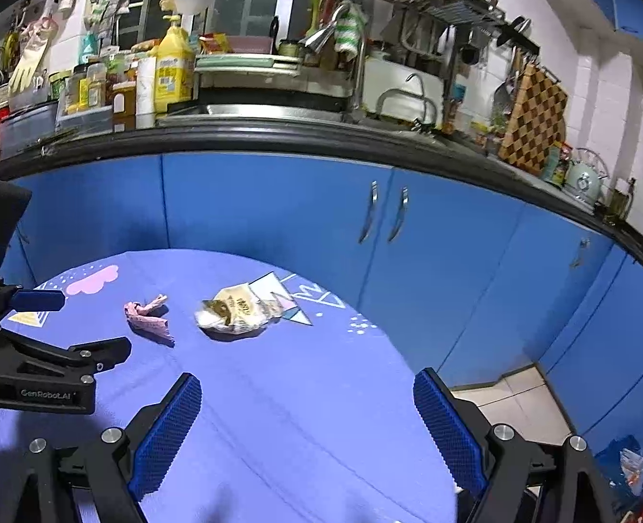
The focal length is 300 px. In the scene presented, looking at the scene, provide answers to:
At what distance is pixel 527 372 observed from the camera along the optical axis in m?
1.071

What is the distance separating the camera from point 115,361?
0.481 ft

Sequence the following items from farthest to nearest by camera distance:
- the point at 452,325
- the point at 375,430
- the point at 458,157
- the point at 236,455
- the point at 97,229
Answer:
1. the point at 452,325
2. the point at 458,157
3. the point at 97,229
4. the point at 375,430
5. the point at 236,455

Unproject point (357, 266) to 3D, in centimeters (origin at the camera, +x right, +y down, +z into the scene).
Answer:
(6.7, 0.9, 55.8)

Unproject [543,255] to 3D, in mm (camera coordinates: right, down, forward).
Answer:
(620, -36, 653)

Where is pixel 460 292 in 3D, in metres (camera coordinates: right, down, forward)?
(0.342, 0.070, 0.665)

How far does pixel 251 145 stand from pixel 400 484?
44.6cm

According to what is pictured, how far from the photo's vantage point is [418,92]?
0.798 meters

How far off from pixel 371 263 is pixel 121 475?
1.768ft

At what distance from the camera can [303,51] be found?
2.462 feet

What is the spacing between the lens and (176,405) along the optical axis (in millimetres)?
84

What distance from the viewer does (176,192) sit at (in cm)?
41.5

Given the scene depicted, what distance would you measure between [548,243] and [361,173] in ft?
1.929

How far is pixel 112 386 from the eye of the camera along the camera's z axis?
0.675 feet

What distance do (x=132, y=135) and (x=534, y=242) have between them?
88.6cm

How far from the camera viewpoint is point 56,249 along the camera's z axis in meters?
0.399

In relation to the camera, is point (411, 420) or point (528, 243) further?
point (528, 243)

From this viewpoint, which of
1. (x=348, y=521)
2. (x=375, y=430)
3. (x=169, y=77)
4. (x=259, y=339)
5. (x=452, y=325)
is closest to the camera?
(x=348, y=521)

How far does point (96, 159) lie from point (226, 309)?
0.340 meters

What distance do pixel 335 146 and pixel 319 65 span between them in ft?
1.863

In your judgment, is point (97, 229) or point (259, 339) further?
point (97, 229)

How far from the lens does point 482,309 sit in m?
0.724
